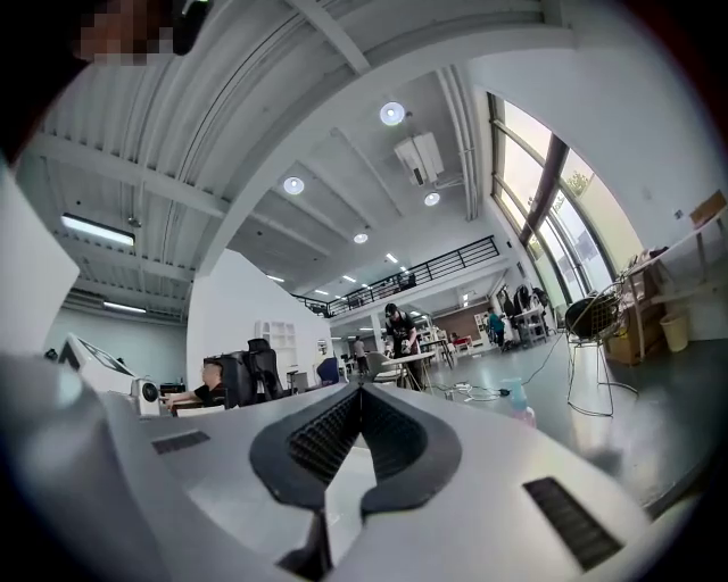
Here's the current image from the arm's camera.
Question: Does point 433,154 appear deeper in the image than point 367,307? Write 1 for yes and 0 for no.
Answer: 0

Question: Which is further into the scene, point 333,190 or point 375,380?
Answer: Point 333,190

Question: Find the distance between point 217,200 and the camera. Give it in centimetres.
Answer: 137 cm

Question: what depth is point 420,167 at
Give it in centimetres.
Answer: 386 cm

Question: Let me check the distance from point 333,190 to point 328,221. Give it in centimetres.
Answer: 139 cm

